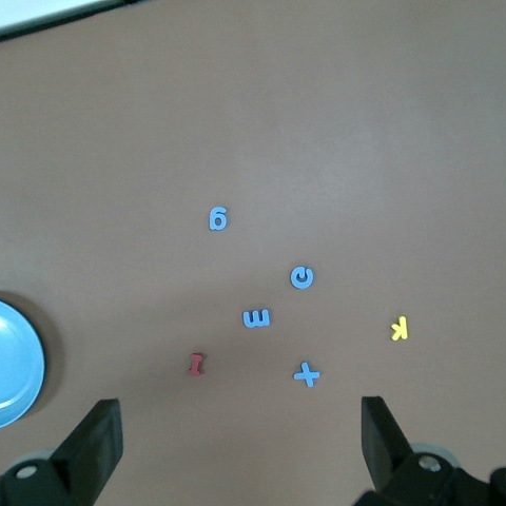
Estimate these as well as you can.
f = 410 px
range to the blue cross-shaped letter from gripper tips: 18 inches
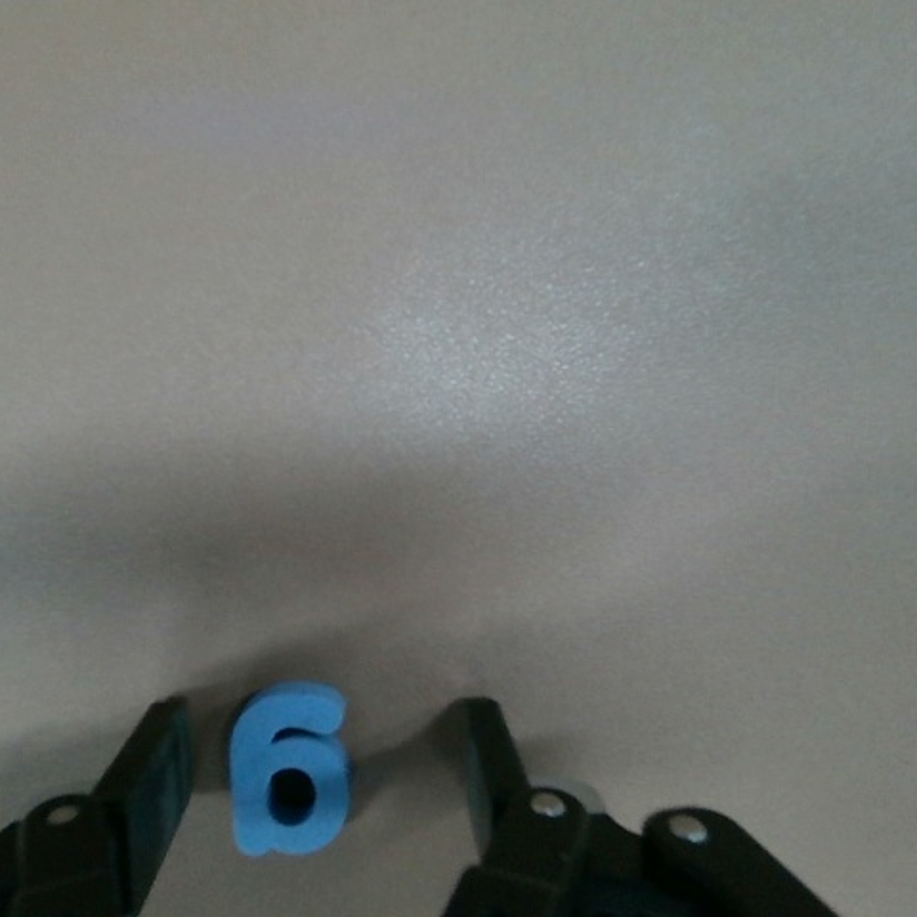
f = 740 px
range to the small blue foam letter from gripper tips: 1 inch
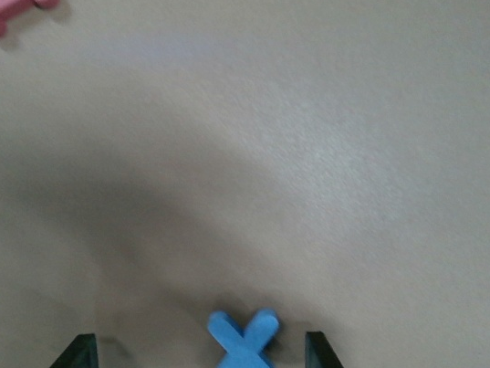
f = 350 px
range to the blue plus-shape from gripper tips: 1 inch
